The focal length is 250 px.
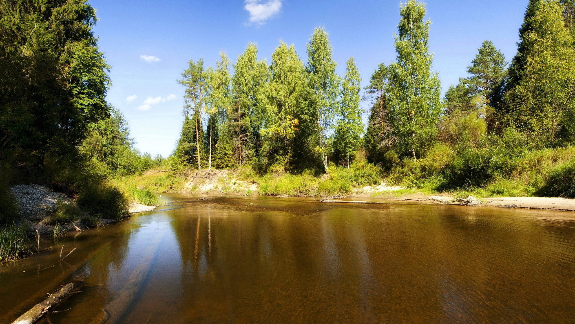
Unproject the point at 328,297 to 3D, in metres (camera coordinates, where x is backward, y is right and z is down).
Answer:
(-4.41, 0.73, 2.42)

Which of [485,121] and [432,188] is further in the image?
[485,121]

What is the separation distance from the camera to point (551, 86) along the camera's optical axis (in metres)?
18.9

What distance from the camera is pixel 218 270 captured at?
5844 millimetres

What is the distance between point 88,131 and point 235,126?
22179 mm

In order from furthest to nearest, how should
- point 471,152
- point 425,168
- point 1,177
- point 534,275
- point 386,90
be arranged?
point 386,90
point 425,168
point 471,152
point 1,177
point 534,275

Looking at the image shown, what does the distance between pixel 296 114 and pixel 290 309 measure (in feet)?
94.0

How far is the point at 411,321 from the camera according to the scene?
11.6 ft

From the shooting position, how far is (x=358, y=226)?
10211mm

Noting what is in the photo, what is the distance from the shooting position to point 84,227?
10805 millimetres

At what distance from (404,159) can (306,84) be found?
1356cm

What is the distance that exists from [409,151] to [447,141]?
4.50 meters

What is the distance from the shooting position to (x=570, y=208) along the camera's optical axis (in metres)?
11.9

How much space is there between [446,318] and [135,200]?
2021cm

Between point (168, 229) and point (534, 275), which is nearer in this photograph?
point (534, 275)

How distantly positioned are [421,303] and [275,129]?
27.8 meters

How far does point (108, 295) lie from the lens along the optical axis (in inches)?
184

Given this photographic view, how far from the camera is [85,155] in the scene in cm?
1576

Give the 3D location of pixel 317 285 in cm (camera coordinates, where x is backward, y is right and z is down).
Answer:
(-493, 59, 248)

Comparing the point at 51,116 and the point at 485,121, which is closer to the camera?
the point at 51,116

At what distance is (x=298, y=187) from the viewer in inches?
1073

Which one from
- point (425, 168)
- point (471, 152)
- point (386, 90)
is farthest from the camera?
point (386, 90)

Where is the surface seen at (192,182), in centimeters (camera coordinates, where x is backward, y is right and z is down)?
(-3769, -1463, 319)
